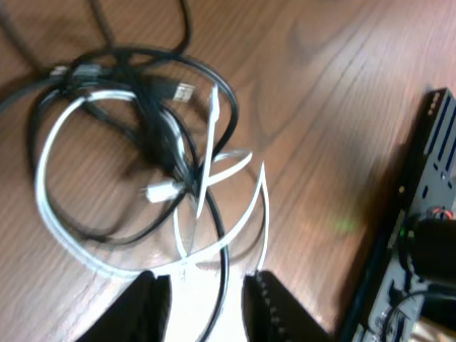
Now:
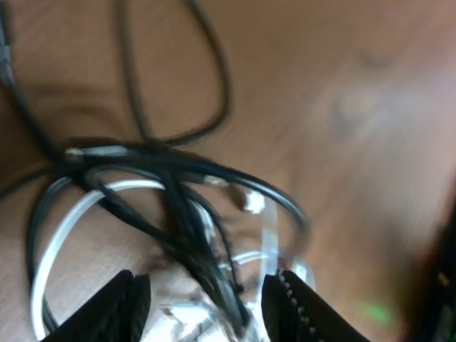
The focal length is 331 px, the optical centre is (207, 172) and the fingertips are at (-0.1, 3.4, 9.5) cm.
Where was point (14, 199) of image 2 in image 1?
[15, 108]
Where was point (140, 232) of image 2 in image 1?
[119, 136]
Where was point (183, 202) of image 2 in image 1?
[149, 105]
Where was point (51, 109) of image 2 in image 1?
[37, 37]
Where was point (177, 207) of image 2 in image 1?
[146, 111]
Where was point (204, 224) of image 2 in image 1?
[171, 128]
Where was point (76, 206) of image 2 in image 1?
[64, 111]
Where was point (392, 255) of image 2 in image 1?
[352, 168]
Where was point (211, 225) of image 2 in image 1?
[179, 131]
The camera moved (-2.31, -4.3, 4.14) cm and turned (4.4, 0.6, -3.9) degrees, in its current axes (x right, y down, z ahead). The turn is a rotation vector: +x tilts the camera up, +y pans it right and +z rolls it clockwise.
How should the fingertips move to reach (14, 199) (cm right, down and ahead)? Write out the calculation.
Match in image 1: (15, 108)
Lens distortion: small
Without the rotation = (15, 108) rotated by (-4.4, -0.6, 3.9) degrees = (17, 121)
Shift in y = 121 - 199 = -78 px
Pixels from centre = 121 - 172 = -51 px
Depth = (focal length × move down - pixels from centre × move ahead) / shift = (331 × (-4.3) - (-51) × 4.14) / (-78) = (-1423.3 - (-211.14)) / (-78) = -1212.16 / (-78) = 15.5 cm
Right of the camera = (x - centre x) × depth / focal length = (14 - 207) × 15.5 / 331 = -9.0 cm
Down from the camera = (y - centre y) × depth / focal length = (199 - 172) × 15.5 / 331 = 1.3 cm
From the fingertips = (right, down, depth) - fingertips = (-9.0, 1.3, 15.5) - (-0.1, 3.4, 9.5) = (-8.9, -2.1, 6.0) cm
Is that point where the fingertips would close? no
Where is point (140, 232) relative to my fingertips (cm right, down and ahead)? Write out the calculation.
Match in image 1: (119, 136)
Lens distortion: small
Without the rotation = (119, 136) rotated by (-4.4, -0.6, 3.9) degrees = (118, 155)
Shift in y = 155 - 232 = -77 px
Pixels from centre = 155 - 172 = -17 px
Depth = (focal length × move down - pixels from centre × move ahead) / shift = (331 × (-4.3) - (-17) × 4.14) / (-77) = (-1423.3 - (-70.38)) / (-77) = -1352.92 / (-77) = 17.6 cm
Right of the camera = (x - centre x) × depth / focal length = (140 - 207) × 17.6 / 331 = -3.6 cm
Down from the camera = (y - centre y) × depth / focal length = (232 - 172) × 17.6 / 331 = 3.2 cm
From the fingertips = (right, down, depth) - fingertips = (-3.6, 3.2, 17.6) - (-0.1, 3.4, 9.5) = (-3.5, -0.2, 8.1) cm
Is that point where the fingertips would close? no
